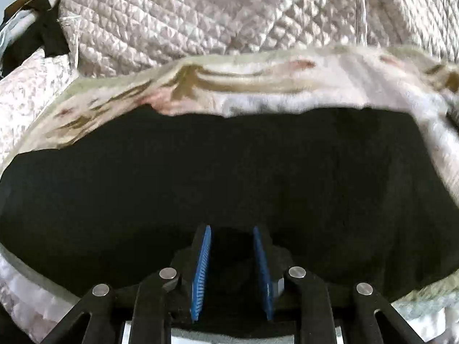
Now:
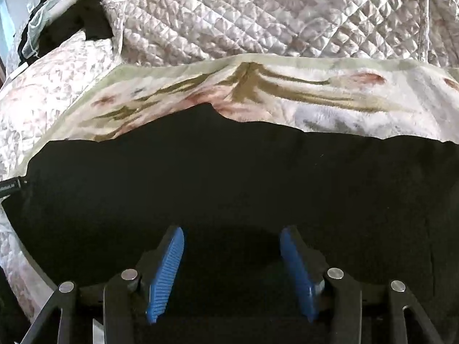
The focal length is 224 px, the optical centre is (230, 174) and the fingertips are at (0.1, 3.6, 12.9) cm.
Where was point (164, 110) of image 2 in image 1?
[114, 115]
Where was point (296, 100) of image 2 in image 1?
[227, 92]
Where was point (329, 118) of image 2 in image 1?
[253, 102]
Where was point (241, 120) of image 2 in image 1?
[174, 115]
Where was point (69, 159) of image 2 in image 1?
[37, 168]
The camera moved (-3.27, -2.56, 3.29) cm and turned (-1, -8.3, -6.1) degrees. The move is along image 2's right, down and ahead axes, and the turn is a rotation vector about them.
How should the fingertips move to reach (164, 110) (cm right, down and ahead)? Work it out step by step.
In image 1: (114, 115)
Lens distortion: too large to triangulate
Depth by eye ≈ 31.7 cm
Right of the camera ≈ -9.9 cm
Down from the camera ≈ -9.5 cm
Offset = (right, down, depth) - fingertips = (-9.9, -9.5, 31.7) - (0.1, 3.6, 12.9) = (-10.0, -13.1, 18.8) cm
Between the fingers? no
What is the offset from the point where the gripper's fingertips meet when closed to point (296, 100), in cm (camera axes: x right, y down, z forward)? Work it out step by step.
In image 1: (227, 92)
Lens distortion: too large to triangulate
Depth by eye ≈ 26.4 cm
Right of the camera ≈ 8.4 cm
Down from the camera ≈ -9.3 cm
Offset = (right, down, depth) - fingertips = (8.4, -9.3, 26.4) - (0.1, 3.6, 12.9) = (8.3, -12.9, 13.5) cm
Between the fingers? no
